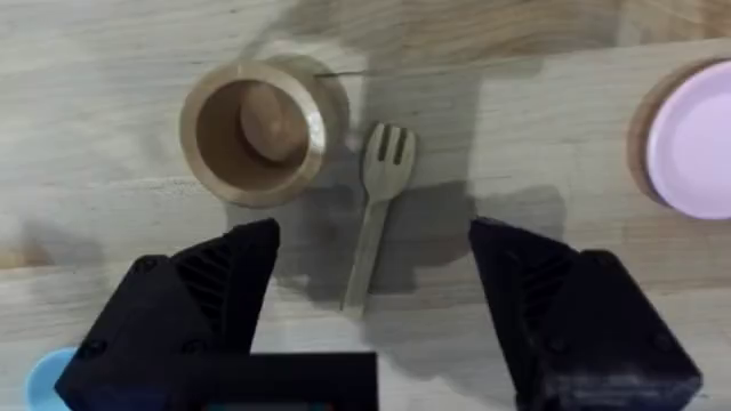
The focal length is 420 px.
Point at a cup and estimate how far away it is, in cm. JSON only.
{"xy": [254, 129], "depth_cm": 21.0}
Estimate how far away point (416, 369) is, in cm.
25.8
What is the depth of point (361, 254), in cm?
23.5
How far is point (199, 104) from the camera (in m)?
0.161
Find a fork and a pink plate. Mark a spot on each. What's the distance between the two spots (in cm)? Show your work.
Fork: pixel (375, 211), depth ~ 22.9 cm
Pink plate: pixel (691, 154), depth ~ 21.6 cm
Difference in the image plane ~ 16.6 cm
Depth difference = 22.9 - 21.6 = 1.3 cm
Straight-line distance = sqrt(difference in the image plane**2 + depth difference**2) = sqrt(16.6**2 + 1.3**2) = 16.7 cm
